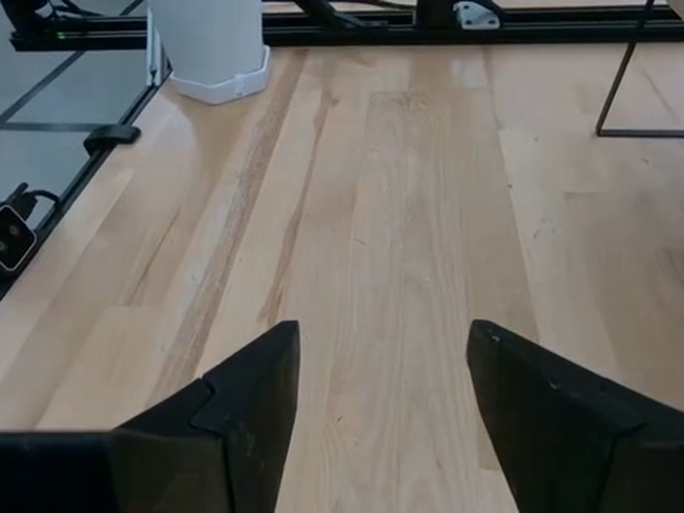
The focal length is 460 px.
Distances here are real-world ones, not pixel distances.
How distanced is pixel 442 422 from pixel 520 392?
0.220 m

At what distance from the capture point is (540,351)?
0.285 ft

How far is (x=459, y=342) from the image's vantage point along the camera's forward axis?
1.055 ft

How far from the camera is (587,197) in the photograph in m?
0.416

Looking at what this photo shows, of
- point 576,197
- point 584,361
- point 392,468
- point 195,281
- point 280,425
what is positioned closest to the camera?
point 280,425

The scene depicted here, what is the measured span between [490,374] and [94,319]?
0.342 metres

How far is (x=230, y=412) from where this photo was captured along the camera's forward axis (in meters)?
0.063

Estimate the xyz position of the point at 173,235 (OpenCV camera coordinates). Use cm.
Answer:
(-15.2, -1.9, 41.2)

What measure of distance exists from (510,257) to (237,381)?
0.337 m

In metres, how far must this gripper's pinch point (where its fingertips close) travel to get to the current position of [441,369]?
0.214

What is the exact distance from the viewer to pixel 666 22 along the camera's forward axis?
0.614 m

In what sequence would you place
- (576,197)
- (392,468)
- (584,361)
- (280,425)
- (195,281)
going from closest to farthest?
(280,425) < (392,468) < (584,361) < (195,281) < (576,197)

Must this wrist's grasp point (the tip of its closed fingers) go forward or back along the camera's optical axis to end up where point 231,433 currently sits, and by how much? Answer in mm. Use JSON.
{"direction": "back", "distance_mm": 49}

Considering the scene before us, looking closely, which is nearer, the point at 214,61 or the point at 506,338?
the point at 506,338

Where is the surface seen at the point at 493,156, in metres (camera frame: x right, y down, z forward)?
(0.153, -0.101, 0.465)

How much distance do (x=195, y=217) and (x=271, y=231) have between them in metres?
0.077

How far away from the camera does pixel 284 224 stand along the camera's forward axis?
1.359 feet

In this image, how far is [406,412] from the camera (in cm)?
28.9

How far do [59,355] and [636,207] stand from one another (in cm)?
48.4

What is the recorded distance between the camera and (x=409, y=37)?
645 millimetres

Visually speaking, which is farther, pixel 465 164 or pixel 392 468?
pixel 465 164

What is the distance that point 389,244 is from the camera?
1.280 feet

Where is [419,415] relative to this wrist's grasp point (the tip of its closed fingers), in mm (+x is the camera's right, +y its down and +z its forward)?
(39, 80, 178)

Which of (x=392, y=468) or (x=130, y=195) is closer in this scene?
(x=392, y=468)

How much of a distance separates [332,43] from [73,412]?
0.570 metres

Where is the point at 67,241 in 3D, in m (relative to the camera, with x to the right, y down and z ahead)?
(-0.249, -0.014, 0.413)

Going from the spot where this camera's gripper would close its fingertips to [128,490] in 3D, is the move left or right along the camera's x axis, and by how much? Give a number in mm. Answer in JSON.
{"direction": "left", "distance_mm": 27}
